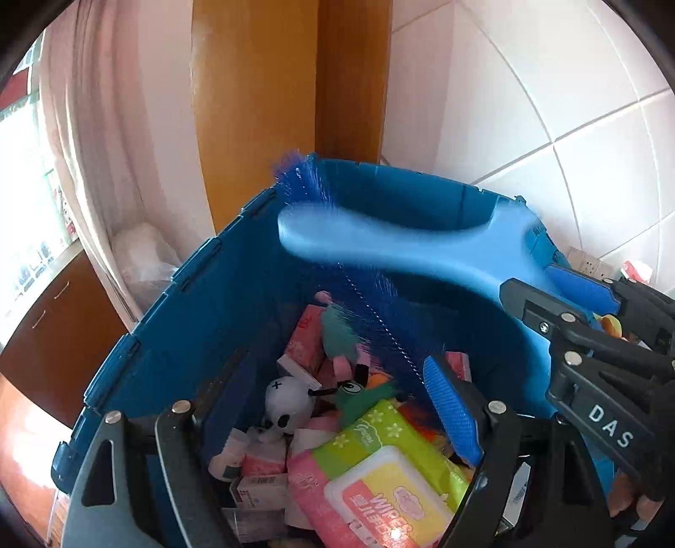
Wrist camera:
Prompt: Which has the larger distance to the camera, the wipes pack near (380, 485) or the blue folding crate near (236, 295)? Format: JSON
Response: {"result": "blue folding crate"}

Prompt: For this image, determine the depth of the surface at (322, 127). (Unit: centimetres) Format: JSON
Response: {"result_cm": 44.5}

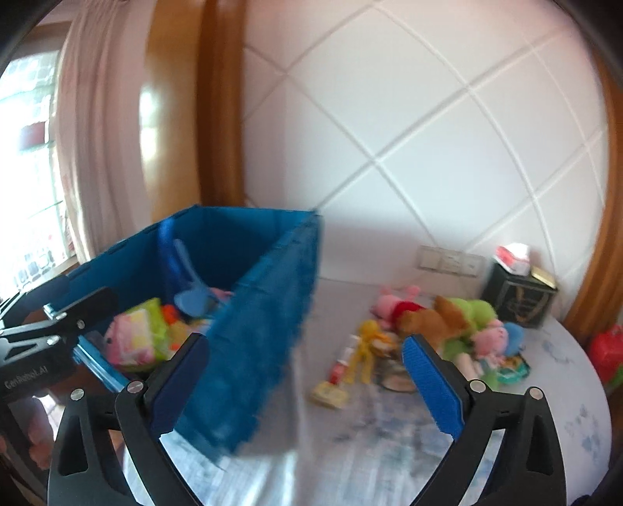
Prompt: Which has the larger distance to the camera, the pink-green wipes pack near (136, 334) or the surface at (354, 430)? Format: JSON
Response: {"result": "surface at (354, 430)"}

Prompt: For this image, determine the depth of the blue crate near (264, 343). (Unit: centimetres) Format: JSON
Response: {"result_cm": 35.0}

